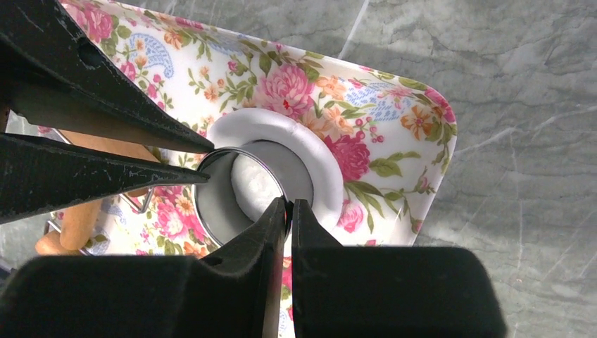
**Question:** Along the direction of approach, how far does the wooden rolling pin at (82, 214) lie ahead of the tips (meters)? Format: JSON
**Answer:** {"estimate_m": 0.047}

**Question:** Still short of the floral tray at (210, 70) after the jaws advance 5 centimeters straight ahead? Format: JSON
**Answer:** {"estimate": true}

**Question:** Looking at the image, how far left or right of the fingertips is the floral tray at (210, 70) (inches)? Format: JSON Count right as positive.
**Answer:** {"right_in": -2.0}

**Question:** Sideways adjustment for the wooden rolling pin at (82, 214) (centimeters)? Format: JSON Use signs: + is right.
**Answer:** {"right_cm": -17.5}

